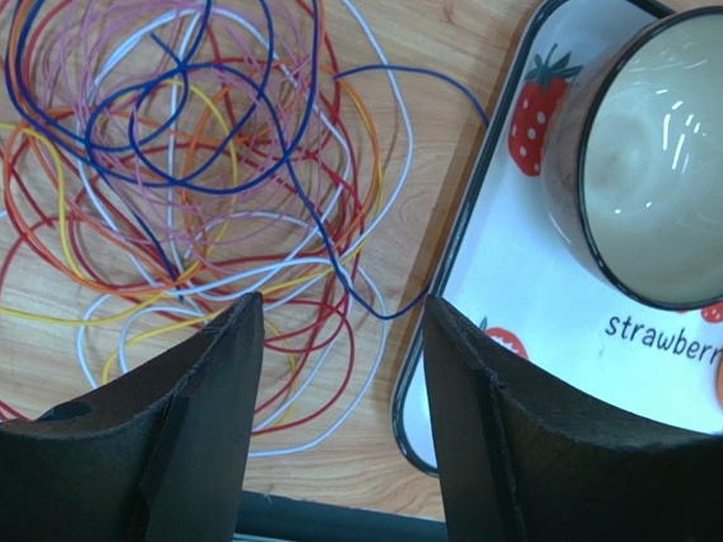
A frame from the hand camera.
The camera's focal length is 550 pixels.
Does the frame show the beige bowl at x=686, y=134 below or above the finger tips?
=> above
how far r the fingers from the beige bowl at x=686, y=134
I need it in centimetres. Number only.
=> 22.4
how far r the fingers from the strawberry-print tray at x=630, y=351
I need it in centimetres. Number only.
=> 25.2
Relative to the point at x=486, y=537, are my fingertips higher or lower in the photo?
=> higher
